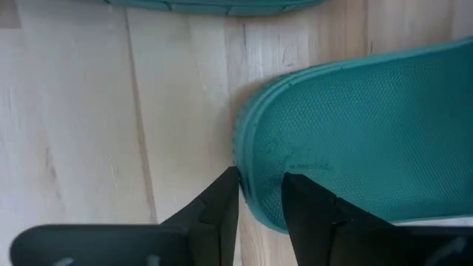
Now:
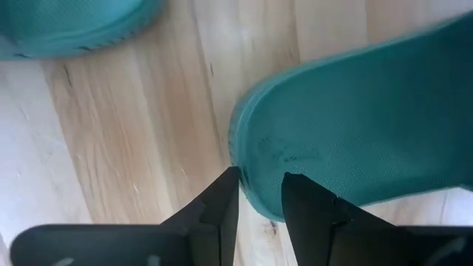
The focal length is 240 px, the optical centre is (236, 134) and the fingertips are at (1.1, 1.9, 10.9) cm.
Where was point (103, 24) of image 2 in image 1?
out of view
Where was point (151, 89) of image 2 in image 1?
[316, 58]
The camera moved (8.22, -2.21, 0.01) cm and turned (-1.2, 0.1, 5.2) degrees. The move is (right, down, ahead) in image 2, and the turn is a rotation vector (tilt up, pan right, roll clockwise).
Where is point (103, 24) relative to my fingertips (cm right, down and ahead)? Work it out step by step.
In image 1: out of view, so can't triangulate
Estimated depth ≈ 9.4 cm
Right of the camera = (x - centre x) × depth / focal length = (103 - 236) × 9.4 / 240 = -5.2 cm
Down from the camera = (y - centre y) × depth / focal length = (24 - 134) × 9.4 / 240 = -4.3 cm
From the fingertips = (right, down, depth) - fingertips = (-5.2, -4.3, 9.4) - (1.1, 1.9, 10.9) = (-6.3, -6.2, -1.5) cm
Between the fingers? no
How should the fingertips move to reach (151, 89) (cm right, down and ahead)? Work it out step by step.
In image 1: (316, 58)
Lens distortion: small
Corrected for the turn = (316, 58) rotated by (1.2, -0.1, -5.2) degrees = (309, 45)
Disparity in x = 309 - 151 = 158 px
Pixels from centre = 309 - 236 = 73 px
Depth = (focal length × move right - pixels from centre × move ahead) / disparity = (240 × 8.22 - 73 × 0.01) / 158 = (1972.8 - 0.73) / 158 = 1972.07 / 158 = 12.5 cm
Right of the camera = (x - centre x) × depth / focal length = (151 - 236) × 12.5 / 240 = -4.4 cm
Down from the camera = (y - centre y) × depth / focal length = (89 - 134) × 12.5 / 240 = -2.3 cm
From the fingertips = (right, down, depth) - fingertips = (-4.4, -2.3, 12.5) - (1.1, 1.9, 10.9) = (-5.5, -4.2, 1.6) cm
Between the fingers? no
